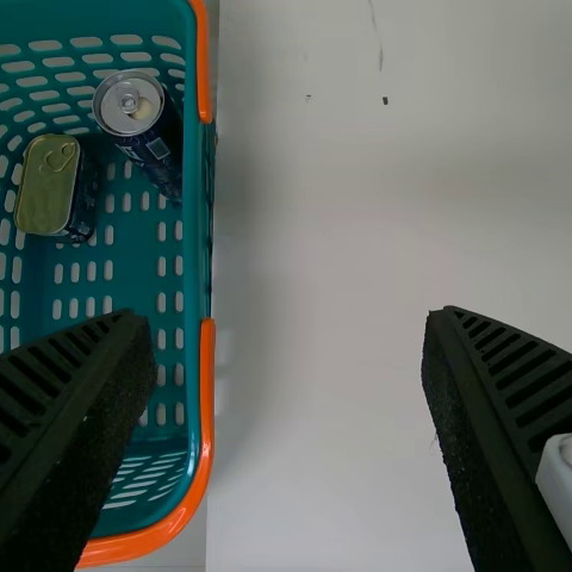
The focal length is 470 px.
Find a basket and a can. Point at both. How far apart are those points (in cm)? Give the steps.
Basket: pixel (24, 64), depth ≈ 38.8 cm
Can: pixel (132, 107), depth ≈ 34.1 cm
Gap in the image plane ≈ 12.3 cm
Depth gap = 38.8 - 34.1 = 4.7 cm
Distance = √(gap in the image plane² + depth gap²) = √(12.3² + 4.7²) = 13.2 cm
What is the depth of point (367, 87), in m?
0.35
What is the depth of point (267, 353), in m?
0.32
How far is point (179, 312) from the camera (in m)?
0.47
